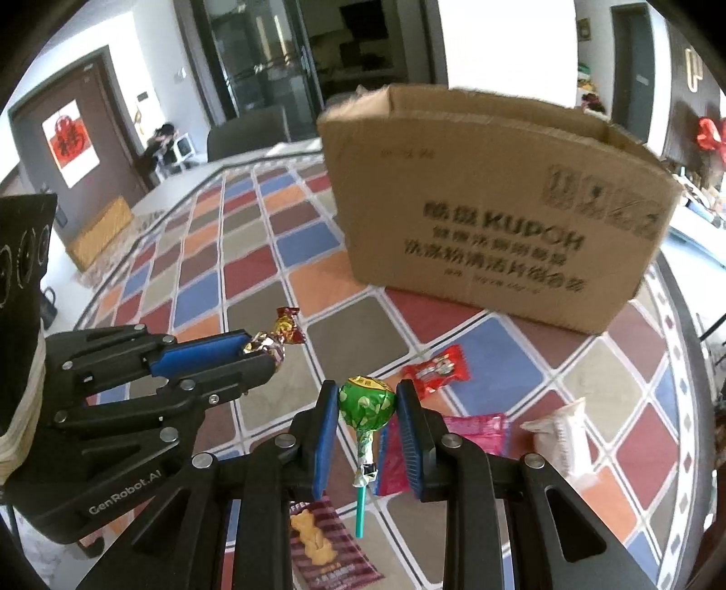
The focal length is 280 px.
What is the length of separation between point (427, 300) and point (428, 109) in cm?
18.9

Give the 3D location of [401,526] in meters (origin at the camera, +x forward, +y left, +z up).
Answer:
(0.130, -0.021, -0.127)

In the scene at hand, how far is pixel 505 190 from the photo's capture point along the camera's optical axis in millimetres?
128

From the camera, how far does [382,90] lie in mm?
205

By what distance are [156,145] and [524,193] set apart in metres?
2.361

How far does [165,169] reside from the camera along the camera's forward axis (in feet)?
5.030

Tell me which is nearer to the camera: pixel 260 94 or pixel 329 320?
pixel 329 320

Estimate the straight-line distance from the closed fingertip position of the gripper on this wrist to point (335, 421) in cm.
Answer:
3.3

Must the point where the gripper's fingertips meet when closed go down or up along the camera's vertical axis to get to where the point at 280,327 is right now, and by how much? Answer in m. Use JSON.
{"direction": "up", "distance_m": 0.029}

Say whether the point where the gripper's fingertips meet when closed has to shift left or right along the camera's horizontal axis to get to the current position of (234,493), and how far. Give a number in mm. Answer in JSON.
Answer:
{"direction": "left", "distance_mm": 38}

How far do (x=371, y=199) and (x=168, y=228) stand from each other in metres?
0.513

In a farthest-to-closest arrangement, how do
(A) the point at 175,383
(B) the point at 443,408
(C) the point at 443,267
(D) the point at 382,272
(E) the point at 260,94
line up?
1. (E) the point at 260,94
2. (D) the point at 382,272
3. (C) the point at 443,267
4. (B) the point at 443,408
5. (A) the point at 175,383

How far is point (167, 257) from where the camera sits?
375 millimetres

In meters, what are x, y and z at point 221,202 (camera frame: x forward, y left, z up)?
(0.461, 0.283, 0.215)

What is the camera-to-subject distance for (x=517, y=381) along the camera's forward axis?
174mm

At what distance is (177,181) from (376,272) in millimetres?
926

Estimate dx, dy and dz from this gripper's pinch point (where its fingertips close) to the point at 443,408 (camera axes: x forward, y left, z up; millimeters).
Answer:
(44, -49, -27)

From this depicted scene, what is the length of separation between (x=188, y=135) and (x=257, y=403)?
88.88 inches

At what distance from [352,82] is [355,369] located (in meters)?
3.444

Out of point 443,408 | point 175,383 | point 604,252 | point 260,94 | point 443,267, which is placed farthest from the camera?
point 260,94

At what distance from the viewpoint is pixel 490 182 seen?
128 millimetres

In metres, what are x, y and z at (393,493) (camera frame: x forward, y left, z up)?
(0.137, -0.015, -0.104)

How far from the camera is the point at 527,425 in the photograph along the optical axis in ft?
0.455

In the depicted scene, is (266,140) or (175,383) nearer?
(175,383)

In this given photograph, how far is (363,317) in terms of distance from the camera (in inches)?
9.10

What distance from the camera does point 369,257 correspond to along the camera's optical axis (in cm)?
22.0
